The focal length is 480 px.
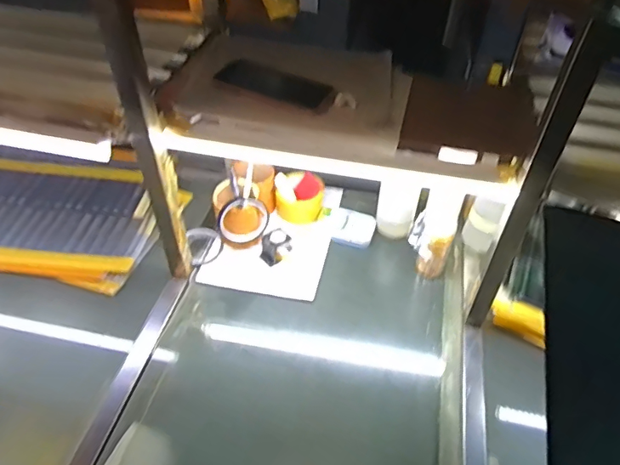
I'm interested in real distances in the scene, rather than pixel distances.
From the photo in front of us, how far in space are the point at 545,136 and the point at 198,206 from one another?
2.438 feet

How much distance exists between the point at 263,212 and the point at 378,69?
0.321 m

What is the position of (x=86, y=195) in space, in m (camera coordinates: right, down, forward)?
(-0.474, -0.078, 1.041)

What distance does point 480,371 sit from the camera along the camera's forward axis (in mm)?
738

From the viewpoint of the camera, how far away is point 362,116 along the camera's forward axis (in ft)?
2.194

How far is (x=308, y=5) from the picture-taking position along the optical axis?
1.651 m

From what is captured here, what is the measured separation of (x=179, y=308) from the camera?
2.760 feet

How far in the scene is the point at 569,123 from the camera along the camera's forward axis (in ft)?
1.697

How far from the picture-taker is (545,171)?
0.563 meters

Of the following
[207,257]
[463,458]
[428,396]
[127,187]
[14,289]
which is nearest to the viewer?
[463,458]

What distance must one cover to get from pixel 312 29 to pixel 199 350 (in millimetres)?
1303

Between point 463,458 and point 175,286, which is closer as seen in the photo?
point 463,458

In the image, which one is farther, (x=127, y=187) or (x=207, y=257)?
(x=127, y=187)

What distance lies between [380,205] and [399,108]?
10.99 inches

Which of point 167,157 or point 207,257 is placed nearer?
point 167,157

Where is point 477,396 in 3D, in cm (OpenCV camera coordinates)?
(25.3, 24.7, 70.9)

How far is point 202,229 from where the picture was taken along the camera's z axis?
0.950 meters

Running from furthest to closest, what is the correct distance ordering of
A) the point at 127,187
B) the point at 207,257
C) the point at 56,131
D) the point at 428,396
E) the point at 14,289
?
the point at 14,289
the point at 127,187
the point at 207,257
the point at 56,131
the point at 428,396

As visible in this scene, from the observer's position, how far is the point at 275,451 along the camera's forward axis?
2.180 feet

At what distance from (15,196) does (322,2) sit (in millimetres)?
1113

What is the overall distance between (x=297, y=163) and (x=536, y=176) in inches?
12.96

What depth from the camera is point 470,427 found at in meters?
0.678

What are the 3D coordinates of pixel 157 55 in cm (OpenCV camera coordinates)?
(-25.3, -29.5, 81.2)
